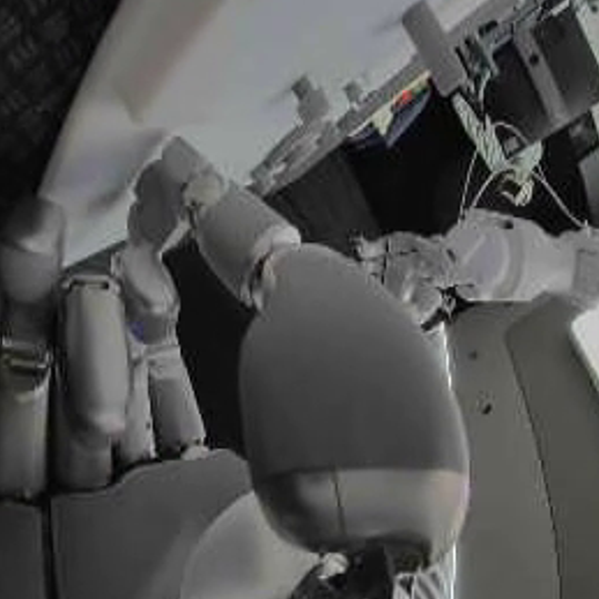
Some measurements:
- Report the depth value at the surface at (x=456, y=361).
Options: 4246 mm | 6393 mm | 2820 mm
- 2820 mm
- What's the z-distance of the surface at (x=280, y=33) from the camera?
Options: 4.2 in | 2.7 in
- 2.7 in
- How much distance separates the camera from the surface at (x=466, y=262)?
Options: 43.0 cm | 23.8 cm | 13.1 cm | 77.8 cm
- 43.0 cm
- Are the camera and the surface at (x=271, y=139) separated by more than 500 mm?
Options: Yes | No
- No
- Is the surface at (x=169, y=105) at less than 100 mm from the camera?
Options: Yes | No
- Yes
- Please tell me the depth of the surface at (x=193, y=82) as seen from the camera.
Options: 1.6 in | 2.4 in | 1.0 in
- 2.4 in
